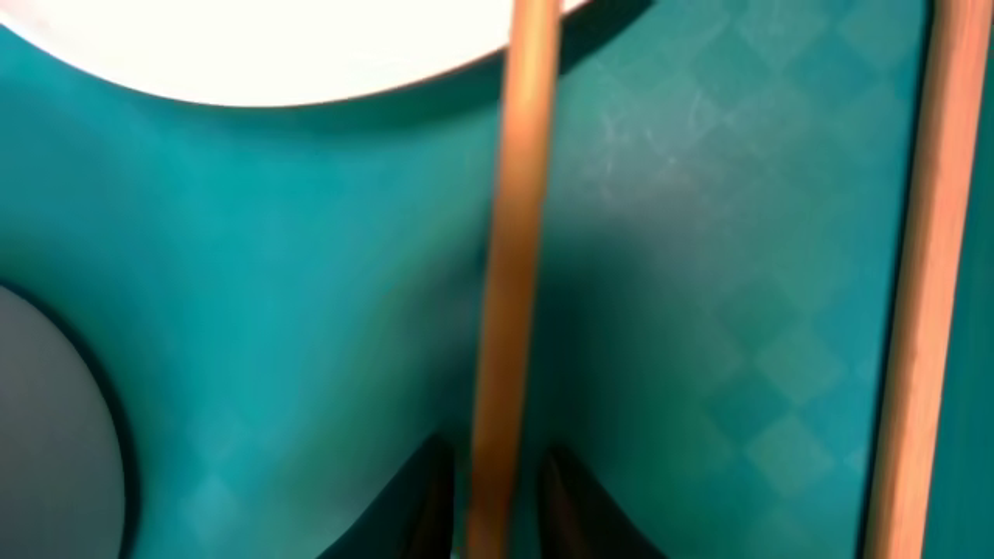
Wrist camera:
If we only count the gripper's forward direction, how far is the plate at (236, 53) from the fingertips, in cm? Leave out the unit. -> 3.1
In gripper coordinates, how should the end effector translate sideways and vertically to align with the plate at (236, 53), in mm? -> 48 left; 70 up
